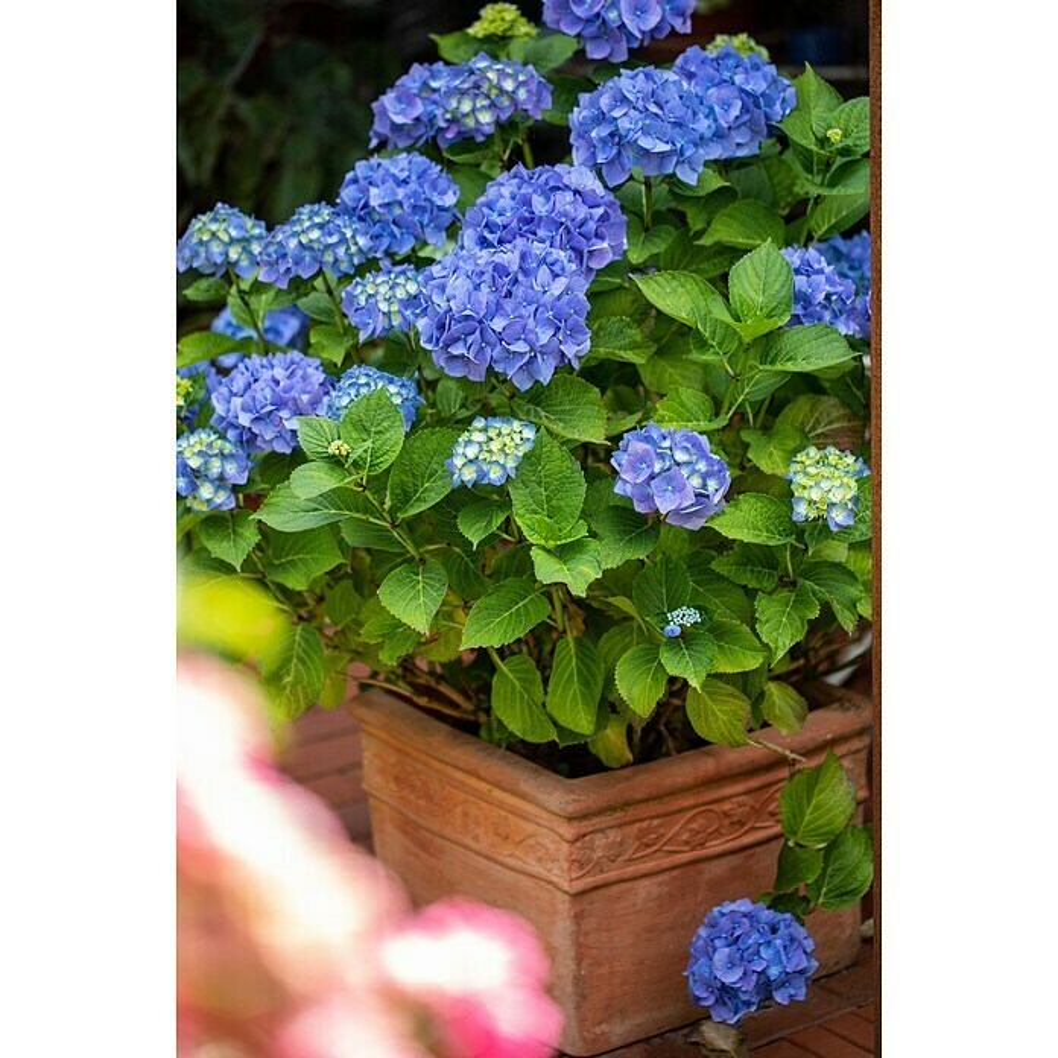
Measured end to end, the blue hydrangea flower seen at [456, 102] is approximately 0.18 m.
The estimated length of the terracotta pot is 0.48 m.
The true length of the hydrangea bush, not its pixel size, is 0.96 m.
